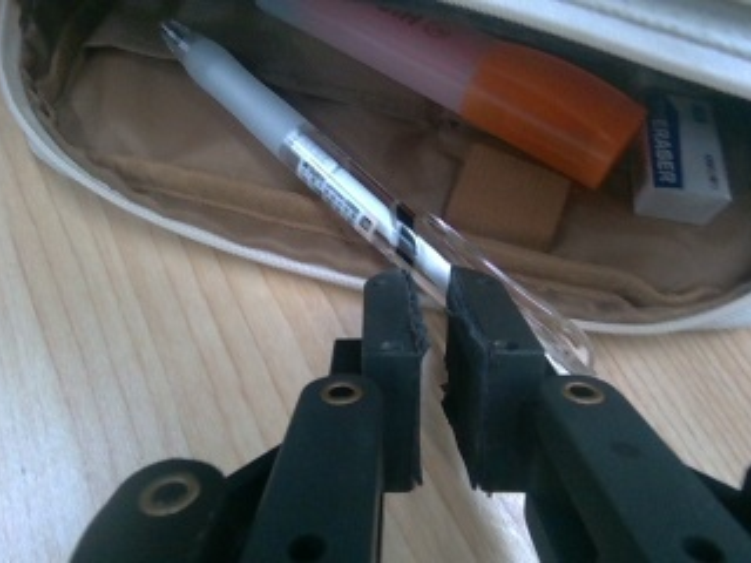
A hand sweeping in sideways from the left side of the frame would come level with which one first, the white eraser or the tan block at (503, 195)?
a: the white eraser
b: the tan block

b

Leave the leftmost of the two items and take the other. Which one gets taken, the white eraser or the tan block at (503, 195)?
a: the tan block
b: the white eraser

b

